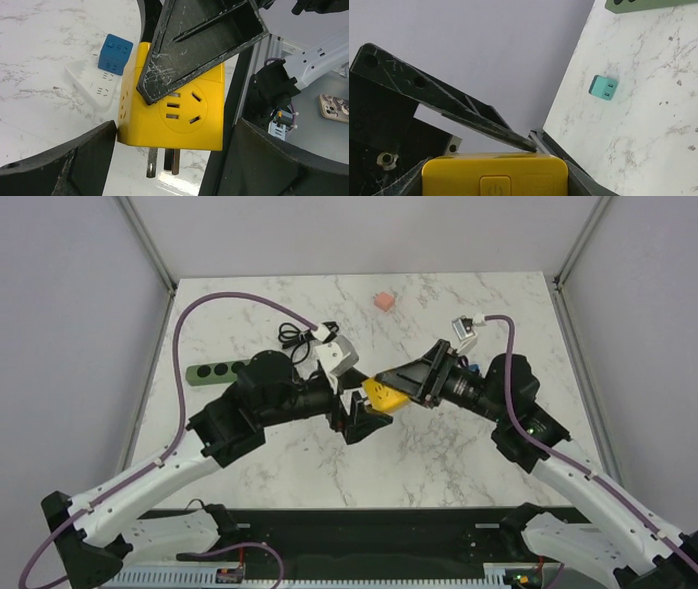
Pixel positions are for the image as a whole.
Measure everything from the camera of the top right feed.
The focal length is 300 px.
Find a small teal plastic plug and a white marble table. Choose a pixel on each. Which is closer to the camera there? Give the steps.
Small teal plastic plug: at (604, 87), depth ~ 57.5 cm
White marble table: at (655, 139), depth ~ 46.3 cm
Comparison: 46.3 < 57.5
Closer: white marble table
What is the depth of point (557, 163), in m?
0.12
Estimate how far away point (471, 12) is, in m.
0.73
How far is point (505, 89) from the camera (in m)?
0.82
